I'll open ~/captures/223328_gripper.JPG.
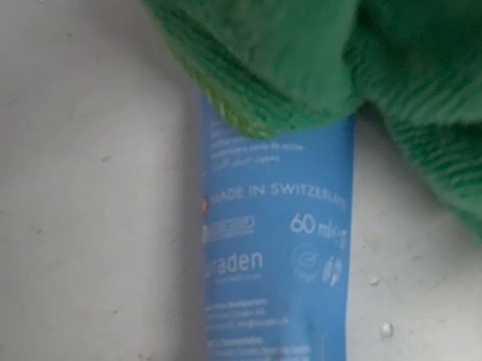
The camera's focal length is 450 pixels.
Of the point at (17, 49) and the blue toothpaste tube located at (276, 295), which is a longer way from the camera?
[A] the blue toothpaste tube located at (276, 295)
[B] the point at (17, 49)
B

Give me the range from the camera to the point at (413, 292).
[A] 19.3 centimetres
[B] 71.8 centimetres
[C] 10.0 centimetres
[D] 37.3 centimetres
C

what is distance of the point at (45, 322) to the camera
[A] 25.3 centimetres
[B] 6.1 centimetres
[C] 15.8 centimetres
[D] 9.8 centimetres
D

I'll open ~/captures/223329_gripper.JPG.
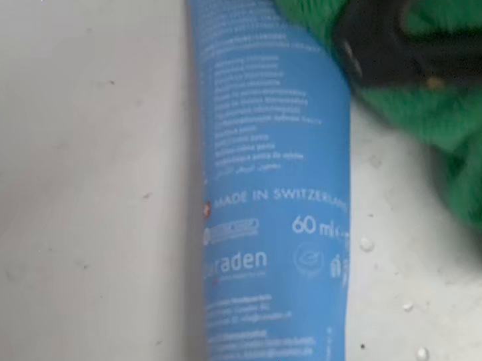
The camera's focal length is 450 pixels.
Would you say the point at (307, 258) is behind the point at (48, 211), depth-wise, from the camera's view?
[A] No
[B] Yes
A

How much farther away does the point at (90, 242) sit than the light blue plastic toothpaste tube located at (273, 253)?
2.0 centimetres.

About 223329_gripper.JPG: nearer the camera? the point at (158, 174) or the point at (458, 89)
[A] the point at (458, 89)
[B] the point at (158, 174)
A

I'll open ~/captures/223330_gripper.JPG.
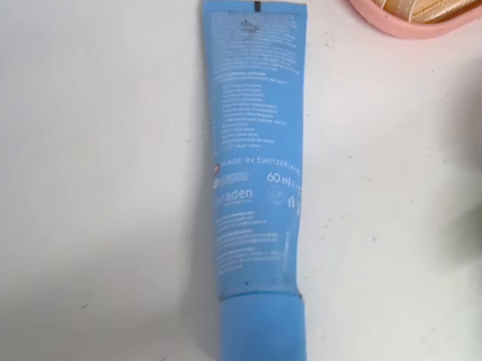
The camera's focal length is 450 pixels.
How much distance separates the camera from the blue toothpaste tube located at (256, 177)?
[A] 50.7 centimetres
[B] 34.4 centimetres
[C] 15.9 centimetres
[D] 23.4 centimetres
C

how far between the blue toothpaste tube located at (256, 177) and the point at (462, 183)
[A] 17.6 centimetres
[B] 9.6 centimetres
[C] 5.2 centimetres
B

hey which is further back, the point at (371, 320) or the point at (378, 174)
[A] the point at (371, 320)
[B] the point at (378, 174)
B

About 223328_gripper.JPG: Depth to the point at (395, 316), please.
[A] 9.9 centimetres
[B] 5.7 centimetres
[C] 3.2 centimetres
A

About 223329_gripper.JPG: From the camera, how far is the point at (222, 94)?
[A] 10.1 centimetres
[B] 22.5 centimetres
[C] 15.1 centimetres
A

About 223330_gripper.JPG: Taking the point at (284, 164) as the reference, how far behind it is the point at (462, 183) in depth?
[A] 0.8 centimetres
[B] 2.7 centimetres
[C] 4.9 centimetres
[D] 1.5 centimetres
B

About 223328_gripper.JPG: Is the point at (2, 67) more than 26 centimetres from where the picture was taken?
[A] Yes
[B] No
B

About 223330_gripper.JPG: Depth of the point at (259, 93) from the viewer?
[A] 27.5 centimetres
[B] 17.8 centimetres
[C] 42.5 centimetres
B

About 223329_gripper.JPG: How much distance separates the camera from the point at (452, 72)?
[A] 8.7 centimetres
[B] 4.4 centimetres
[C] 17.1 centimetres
A

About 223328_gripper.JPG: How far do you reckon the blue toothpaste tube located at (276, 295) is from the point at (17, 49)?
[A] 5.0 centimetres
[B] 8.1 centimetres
B

